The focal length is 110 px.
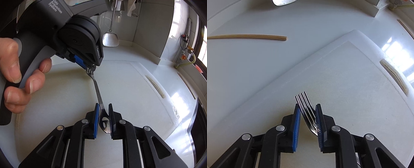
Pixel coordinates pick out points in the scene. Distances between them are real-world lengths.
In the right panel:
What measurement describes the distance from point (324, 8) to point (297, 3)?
0.080m

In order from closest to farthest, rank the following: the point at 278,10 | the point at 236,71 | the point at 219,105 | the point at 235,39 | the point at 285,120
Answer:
the point at 285,120, the point at 219,105, the point at 236,71, the point at 235,39, the point at 278,10

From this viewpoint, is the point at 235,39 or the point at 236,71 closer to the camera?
the point at 236,71

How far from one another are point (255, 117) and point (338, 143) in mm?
106

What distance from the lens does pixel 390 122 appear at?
140 millimetres

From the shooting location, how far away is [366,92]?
15.5 cm

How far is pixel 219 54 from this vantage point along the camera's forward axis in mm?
163

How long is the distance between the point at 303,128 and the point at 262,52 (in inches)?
5.51

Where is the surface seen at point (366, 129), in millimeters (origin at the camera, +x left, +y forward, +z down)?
(-78, 132, 65)

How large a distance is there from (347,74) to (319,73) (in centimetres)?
4.4

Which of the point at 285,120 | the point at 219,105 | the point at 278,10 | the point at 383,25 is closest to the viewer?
the point at 285,120

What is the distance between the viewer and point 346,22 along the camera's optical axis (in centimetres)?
23.8

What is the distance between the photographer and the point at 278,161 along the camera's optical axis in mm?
51

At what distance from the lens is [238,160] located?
1.66 inches

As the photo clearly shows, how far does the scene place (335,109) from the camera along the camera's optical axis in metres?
0.140

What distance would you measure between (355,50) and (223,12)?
0.335m

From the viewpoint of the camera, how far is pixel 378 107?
14.7cm

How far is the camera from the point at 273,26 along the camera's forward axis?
0.203 metres

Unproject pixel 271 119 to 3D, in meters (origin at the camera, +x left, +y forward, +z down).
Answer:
(0.047, 0.125, 0.043)

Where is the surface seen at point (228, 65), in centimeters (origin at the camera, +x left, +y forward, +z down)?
(14.5, 15.6, -3.1)

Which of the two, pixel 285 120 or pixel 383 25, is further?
pixel 383 25

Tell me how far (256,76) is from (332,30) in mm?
179

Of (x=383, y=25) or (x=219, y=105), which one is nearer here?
(x=219, y=105)
